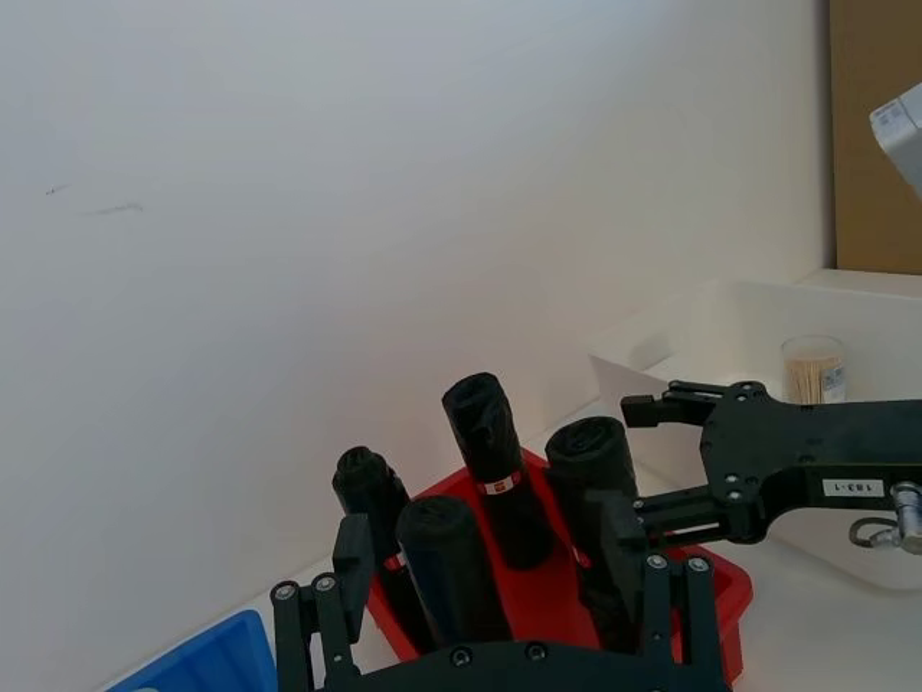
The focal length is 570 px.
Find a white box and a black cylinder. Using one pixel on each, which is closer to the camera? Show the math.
White box: at (722, 332), depth ≈ 60.4 cm
Black cylinder: at (476, 404), depth ≈ 39.6 cm
Depths: 39.6 < 60.4
Closer to the camera: black cylinder
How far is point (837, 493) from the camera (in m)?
0.230
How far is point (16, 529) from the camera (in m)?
0.419
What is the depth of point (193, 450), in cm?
47.2
